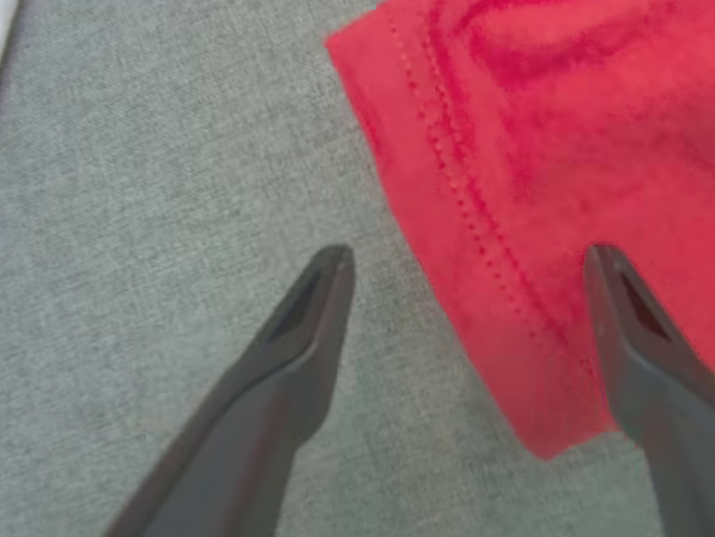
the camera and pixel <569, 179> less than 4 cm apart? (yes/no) no
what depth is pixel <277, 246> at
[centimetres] approx. 14.4 cm
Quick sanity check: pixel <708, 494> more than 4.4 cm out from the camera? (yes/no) yes
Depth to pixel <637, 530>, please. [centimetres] approx. 12.2 cm
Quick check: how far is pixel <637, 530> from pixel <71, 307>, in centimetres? approx. 14.6 cm
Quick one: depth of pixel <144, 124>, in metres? approx. 0.156 m
